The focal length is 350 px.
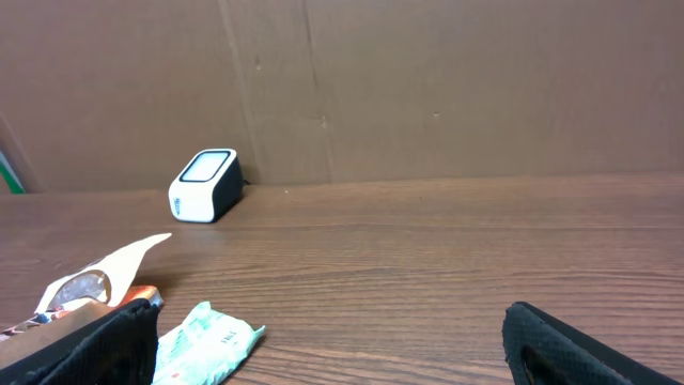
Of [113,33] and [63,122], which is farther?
[63,122]

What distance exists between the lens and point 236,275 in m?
0.437

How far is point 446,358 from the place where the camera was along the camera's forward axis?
0.957 feet

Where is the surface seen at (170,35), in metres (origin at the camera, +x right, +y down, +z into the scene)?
(-0.303, -0.279, 0.618)

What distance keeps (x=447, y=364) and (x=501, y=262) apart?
0.156 metres

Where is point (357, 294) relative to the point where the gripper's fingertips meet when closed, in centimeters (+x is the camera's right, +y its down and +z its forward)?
(2.0, 7.7, 28.2)

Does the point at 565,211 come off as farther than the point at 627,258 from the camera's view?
Yes

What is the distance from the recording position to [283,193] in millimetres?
650

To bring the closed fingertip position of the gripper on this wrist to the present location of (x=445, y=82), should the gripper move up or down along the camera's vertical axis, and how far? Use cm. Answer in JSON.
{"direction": "up", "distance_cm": 20.8}

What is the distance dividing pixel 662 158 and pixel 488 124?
262mm

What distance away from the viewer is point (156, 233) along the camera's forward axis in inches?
22.26

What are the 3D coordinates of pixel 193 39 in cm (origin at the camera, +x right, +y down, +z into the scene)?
(-25.7, -27.0, 61.1)

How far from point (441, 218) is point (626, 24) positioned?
1.198 ft

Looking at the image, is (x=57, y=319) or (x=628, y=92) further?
(x=628, y=92)

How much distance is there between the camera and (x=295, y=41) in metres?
0.575

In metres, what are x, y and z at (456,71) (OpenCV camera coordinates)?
(0.185, -0.188, 0.542)

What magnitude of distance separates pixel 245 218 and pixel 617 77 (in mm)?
602

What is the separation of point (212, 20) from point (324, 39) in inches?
7.87

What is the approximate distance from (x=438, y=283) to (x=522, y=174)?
32.1 cm

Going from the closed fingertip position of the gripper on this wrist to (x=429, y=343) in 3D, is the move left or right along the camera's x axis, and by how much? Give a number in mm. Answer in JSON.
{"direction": "right", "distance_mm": 80}

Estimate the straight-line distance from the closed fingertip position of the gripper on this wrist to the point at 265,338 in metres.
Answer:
0.274

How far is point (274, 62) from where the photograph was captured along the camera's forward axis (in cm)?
59.8

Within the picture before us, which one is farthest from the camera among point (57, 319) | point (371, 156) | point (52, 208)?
point (52, 208)

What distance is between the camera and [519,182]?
0.566 metres

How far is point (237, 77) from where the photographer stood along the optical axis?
62.4cm

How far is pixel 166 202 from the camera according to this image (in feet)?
2.227

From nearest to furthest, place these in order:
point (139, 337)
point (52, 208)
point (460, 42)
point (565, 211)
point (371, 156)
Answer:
point (139, 337)
point (565, 211)
point (460, 42)
point (371, 156)
point (52, 208)
